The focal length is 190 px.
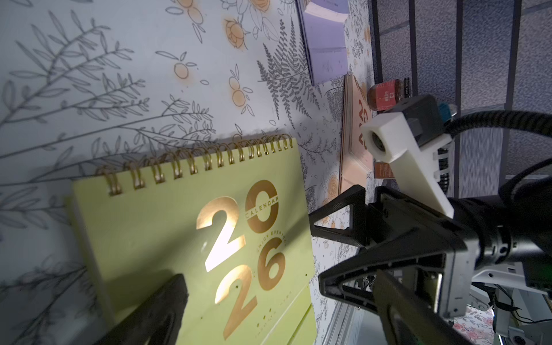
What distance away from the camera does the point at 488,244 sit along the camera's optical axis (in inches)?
5.63

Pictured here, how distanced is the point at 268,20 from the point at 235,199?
6.17 inches

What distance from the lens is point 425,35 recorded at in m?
0.511

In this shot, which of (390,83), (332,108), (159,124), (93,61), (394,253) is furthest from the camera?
(390,83)

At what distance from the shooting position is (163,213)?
9.1cm

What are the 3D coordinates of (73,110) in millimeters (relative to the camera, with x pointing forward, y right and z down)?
(77, -82, -23)

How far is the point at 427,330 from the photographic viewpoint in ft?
0.199

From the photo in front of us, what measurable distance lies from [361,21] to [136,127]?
54.2cm

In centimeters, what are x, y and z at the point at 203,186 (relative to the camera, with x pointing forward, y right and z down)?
(10.7, -4.2, 0.8)

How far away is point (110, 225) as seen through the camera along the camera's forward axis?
2.99 inches

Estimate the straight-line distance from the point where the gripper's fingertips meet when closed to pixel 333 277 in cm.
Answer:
5.2

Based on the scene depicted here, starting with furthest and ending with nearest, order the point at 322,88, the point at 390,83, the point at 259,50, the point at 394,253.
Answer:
the point at 390,83, the point at 322,88, the point at 259,50, the point at 394,253

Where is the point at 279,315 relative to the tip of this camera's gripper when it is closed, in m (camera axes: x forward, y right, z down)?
(0.064, 0.001, 0.060)

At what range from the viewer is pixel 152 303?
75 mm

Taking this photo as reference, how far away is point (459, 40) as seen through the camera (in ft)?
1.574

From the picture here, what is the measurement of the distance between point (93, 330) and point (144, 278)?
27 mm

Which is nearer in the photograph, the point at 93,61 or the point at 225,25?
the point at 93,61

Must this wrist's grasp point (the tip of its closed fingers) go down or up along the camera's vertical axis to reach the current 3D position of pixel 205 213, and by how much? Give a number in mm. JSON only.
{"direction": "up", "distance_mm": 28}

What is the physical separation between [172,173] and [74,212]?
1.41 inches

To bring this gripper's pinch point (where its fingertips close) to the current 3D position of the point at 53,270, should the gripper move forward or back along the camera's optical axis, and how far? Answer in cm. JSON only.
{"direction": "back", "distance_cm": 2.3}

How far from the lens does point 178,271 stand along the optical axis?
3.74 inches

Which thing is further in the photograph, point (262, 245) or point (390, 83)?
point (390, 83)

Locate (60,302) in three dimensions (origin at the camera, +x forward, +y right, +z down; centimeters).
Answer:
(7.4, -8.3, 4.7)

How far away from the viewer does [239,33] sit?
0.489 feet

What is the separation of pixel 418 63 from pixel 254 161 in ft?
2.071

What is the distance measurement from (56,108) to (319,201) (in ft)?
0.777

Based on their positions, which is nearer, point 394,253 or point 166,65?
point 166,65
